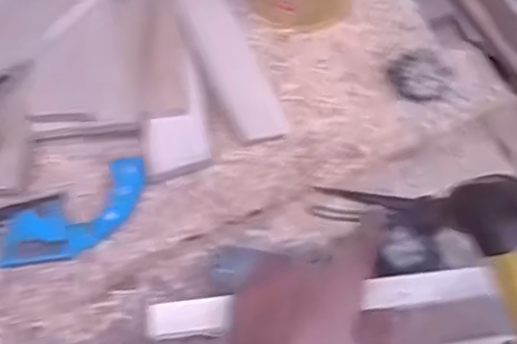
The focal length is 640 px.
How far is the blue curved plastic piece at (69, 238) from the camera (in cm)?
71.5
